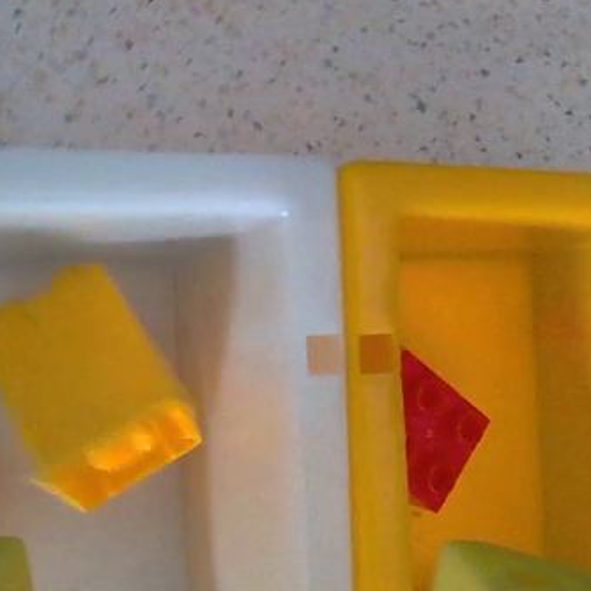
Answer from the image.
If the white container at pixel <9, 181> were picked up and set down at the red lego at pixel <439, 423>, it would have traveled across the image to the right.
Moving the yellow container at pixel <542, 190> over to the white container at pixel <9, 181> requires a horizontal shift in the frame to the left.
the depth move for the white container at pixel <9, 181> to reach the red lego at pixel <439, 423>, relative to the camera, is farther
best vertical move in the frame to get closer to the yellow container at pixel <542, 190>: up
